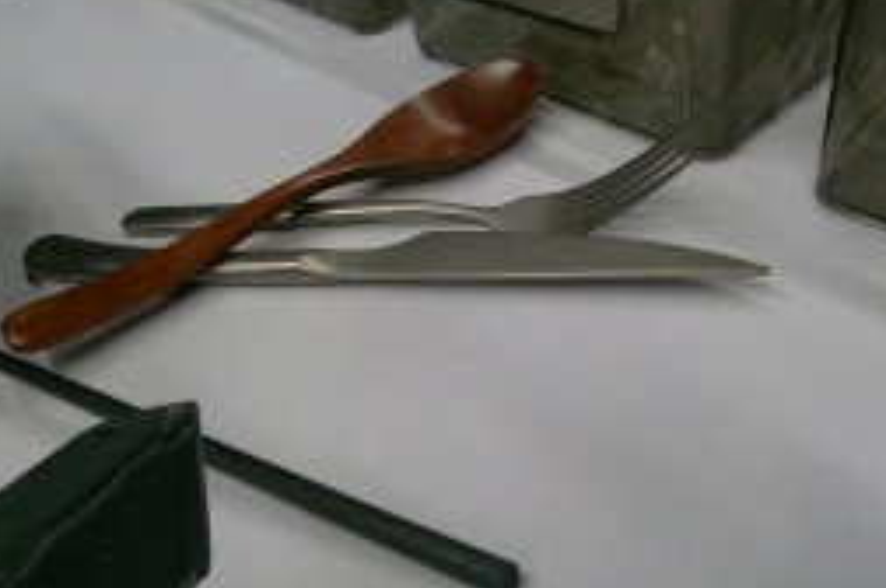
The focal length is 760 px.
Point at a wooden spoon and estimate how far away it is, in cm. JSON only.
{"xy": [460, 117], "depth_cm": 24.4}
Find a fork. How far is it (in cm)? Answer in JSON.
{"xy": [569, 211], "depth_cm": 22.0}
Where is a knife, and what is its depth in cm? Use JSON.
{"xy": [443, 257], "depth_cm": 21.3}
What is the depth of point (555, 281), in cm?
20.6
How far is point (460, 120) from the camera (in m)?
0.243
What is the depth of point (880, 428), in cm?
15.8
